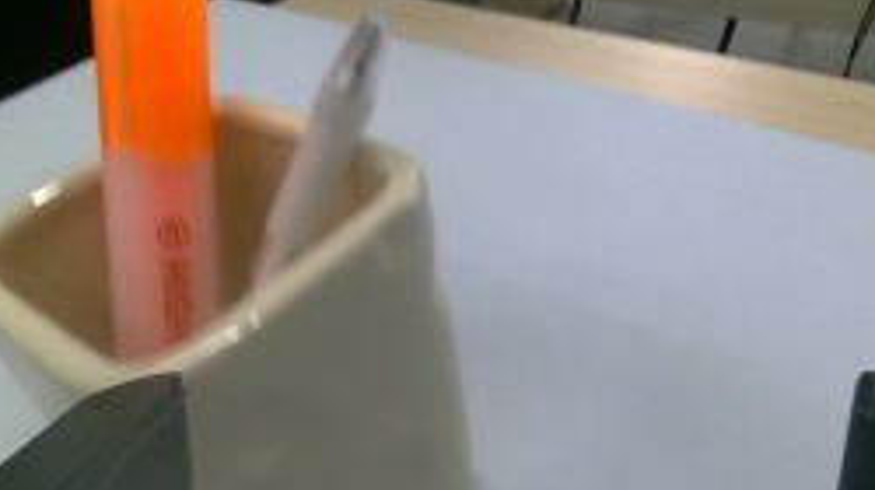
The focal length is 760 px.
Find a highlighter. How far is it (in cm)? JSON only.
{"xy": [152, 148], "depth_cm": 16.8}
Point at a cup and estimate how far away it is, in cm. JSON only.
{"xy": [302, 411], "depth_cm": 14.1}
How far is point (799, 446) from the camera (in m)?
0.221
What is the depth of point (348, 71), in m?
0.148
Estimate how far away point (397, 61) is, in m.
0.439
